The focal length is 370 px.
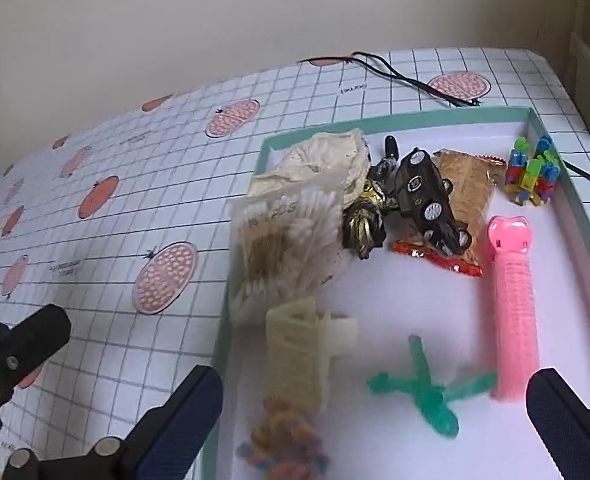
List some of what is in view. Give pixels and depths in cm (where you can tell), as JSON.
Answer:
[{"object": "cream cloth", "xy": [323, 157], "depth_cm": 25.0}, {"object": "colourful hair tie", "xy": [284, 443]}, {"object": "snack packet", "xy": [465, 182], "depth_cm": 22.0}, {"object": "cream clip", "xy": [298, 354], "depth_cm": 17.1}, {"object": "black toy car", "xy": [427, 200], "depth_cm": 18.6}, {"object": "pink hair roller", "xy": [510, 306], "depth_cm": 16.1}]

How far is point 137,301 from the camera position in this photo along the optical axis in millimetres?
290

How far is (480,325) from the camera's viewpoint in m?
0.183

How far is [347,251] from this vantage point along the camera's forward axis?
0.233m

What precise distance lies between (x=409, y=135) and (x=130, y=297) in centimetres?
27.5

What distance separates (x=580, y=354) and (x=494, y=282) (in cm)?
6.9

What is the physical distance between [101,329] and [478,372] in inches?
11.70

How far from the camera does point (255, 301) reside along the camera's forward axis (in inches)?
8.81

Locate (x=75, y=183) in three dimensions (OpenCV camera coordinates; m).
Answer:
(-0.342, -0.088, 0.487)

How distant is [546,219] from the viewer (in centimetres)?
20.5

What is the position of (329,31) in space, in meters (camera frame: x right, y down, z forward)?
(0.036, -0.309, 0.482)

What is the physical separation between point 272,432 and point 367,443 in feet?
0.173

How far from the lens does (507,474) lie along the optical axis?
132 millimetres

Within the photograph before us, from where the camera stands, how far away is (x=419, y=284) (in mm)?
212

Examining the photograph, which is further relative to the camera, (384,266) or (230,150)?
(230,150)

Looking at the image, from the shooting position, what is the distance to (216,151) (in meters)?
0.383

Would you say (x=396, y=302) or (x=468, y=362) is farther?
(x=396, y=302)

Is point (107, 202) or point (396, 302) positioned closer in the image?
point (396, 302)
